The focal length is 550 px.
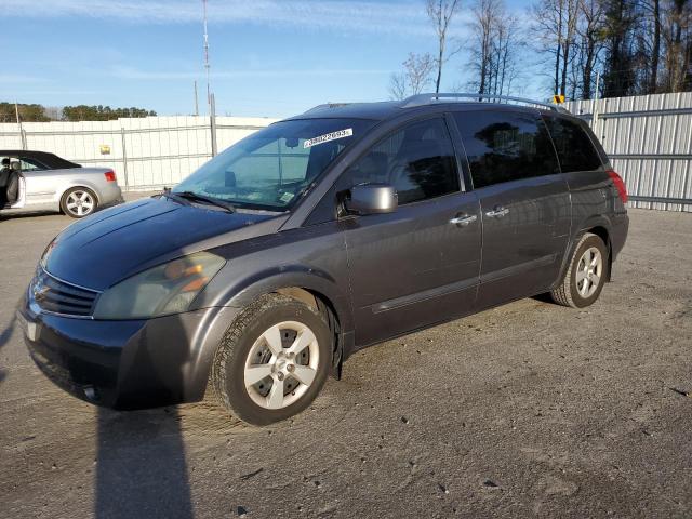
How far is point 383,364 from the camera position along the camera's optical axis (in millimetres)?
3867

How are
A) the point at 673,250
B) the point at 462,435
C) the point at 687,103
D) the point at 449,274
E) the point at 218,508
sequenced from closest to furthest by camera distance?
the point at 218,508
the point at 462,435
the point at 449,274
the point at 673,250
the point at 687,103

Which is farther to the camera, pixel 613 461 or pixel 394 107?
pixel 394 107

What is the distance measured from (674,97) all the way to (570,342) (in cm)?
1080

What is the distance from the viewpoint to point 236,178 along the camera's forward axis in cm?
383

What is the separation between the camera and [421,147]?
3.73m

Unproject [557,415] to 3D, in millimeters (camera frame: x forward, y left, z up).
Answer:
(3141, -1207, -892)

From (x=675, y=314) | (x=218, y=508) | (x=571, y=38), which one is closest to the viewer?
(x=218, y=508)

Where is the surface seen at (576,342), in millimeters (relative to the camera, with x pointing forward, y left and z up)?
(4309, -1808, -648)

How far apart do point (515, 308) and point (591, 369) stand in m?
1.41

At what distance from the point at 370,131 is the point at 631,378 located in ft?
7.76

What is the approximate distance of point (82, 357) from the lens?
2.68 m

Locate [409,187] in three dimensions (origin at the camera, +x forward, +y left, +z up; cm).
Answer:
(361, -41, 47)

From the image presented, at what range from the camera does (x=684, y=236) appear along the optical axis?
924cm

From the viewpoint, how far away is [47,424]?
3082 mm

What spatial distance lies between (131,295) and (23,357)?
1.95 meters

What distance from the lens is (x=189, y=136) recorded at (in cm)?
1811

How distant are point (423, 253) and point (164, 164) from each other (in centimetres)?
1628

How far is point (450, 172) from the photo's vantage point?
3836mm

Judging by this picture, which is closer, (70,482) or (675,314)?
(70,482)

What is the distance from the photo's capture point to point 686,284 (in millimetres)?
5977

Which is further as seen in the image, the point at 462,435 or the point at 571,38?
the point at 571,38

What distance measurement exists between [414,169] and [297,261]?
1139 mm
